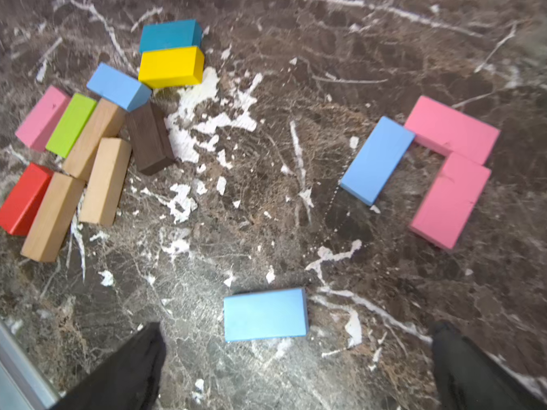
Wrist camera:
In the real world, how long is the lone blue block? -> 6.2 cm
